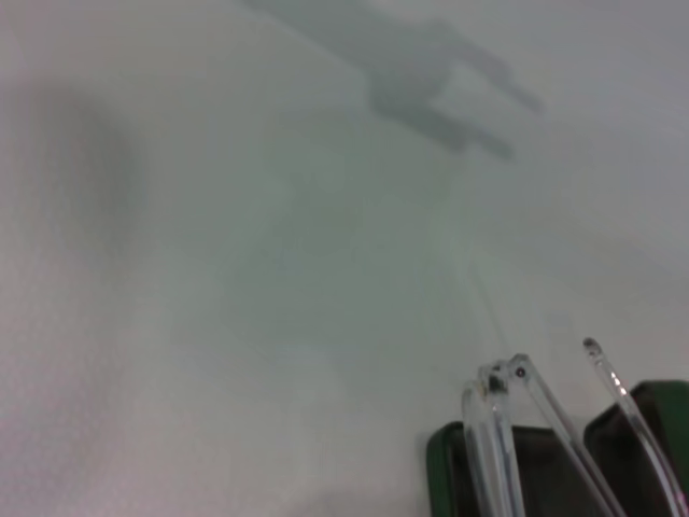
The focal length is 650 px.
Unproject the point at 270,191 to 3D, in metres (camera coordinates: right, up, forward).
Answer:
(-0.037, 0.032, 0.299)

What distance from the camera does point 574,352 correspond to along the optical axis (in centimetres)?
31.0

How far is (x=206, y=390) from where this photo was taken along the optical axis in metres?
0.24

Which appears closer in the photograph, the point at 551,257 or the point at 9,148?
the point at 9,148

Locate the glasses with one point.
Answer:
(506, 431)

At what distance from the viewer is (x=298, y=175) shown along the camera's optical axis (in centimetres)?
31.0

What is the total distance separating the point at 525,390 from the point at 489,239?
79 mm

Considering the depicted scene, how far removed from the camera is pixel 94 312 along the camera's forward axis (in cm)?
24.3

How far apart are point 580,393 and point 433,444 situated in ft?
0.29

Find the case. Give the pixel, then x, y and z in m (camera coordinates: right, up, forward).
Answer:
(441, 463), at (0.033, -0.075, 0.242)

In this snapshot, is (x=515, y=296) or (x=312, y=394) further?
(x=515, y=296)

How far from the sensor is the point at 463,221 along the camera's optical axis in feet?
1.08

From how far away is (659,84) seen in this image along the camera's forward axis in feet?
1.51

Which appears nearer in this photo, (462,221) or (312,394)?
(312,394)

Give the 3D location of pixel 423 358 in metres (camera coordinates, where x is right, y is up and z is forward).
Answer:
(0.031, -0.042, 0.280)

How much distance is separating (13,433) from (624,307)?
28.1cm

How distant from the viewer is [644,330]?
0.33 metres

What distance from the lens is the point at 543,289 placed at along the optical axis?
32.4 centimetres

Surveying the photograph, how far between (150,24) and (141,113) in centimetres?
5.9
